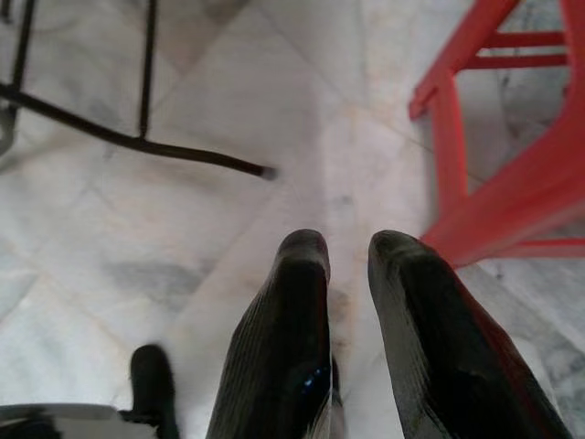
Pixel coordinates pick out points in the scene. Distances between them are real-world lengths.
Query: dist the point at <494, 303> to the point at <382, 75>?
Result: 0.50m
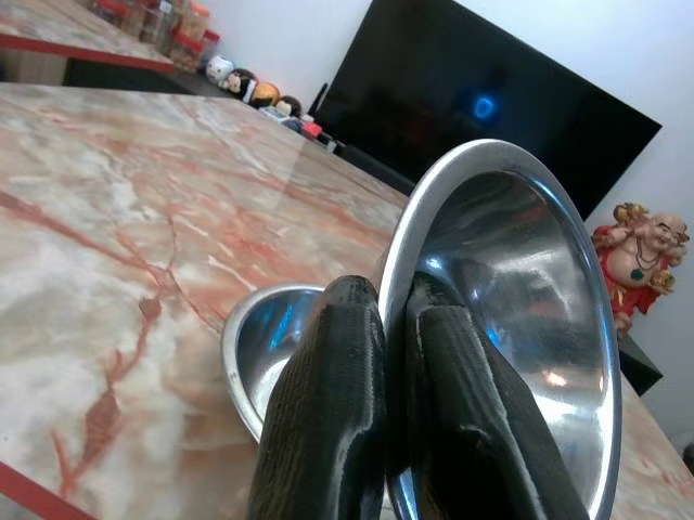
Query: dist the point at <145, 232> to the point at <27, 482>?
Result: 0.22m
